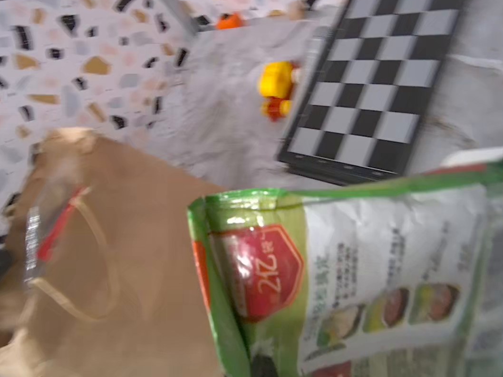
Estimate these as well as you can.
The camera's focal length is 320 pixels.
**Question:** The red label at (266, 261) — how wide is it in reality?
1. 0.019 m
2. 0.009 m
**Answer:** 1. 0.019 m

**Question:** Which object lies further away from the lens, the red label at (266, 261) or the bag at (104, 322)?
1. the bag
2. the red label
**Answer:** 1. the bag

**Question:** Measure the straight-line distance from the red label at (266, 261) to the bag at (104, 322).
1. 0.470 m
2. 0.279 m
3. 0.165 m
4. 0.793 m
**Answer:** 2. 0.279 m

